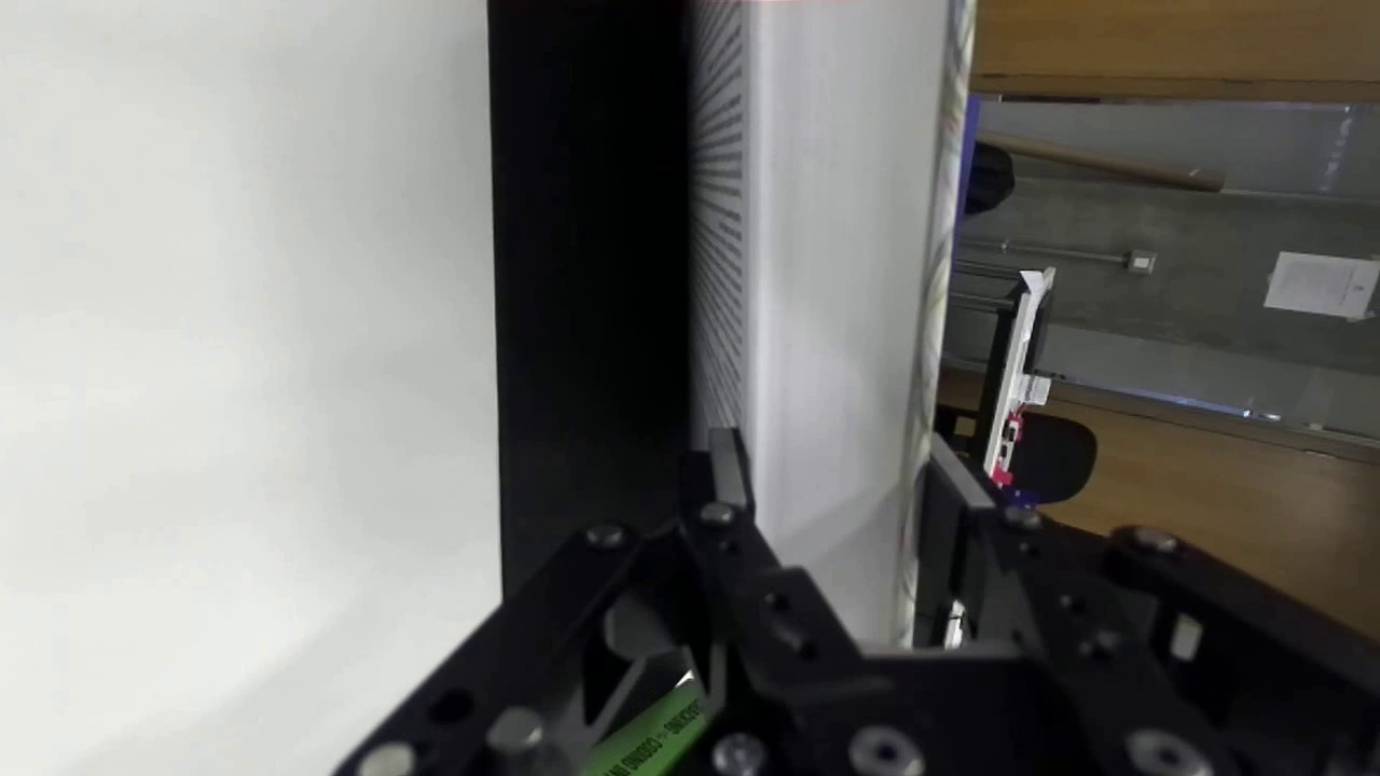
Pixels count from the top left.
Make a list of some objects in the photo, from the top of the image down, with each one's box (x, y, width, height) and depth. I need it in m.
white paper sheet: [0, 0, 501, 776]; 0.178 m
white paper sheet: [1265, 252, 115, 67]; 2.789 m
black chair: [934, 404, 164, 100]; 3.163 m

